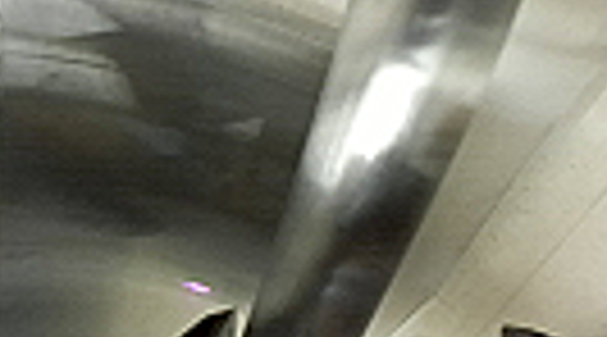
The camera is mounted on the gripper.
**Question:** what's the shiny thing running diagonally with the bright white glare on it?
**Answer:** a polished metal bar or tube

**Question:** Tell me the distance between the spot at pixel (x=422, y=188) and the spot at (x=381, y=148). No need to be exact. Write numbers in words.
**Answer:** Seventeen millimetres.

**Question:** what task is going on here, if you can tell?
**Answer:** unclear, just a close view of shiny metal

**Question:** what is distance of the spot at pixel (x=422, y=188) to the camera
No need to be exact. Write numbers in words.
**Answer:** One hundred nine millimetres.

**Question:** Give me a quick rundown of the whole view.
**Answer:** It's a blurry close-up with a shiny metal bar or tube slanting through the frame. A dark, reflective surface with a small purple spot is on the left, and a pale surface with diagonal seams is on the right. Small dark shapes poke in at the bottom edge.

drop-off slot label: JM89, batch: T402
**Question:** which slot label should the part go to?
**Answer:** JM89

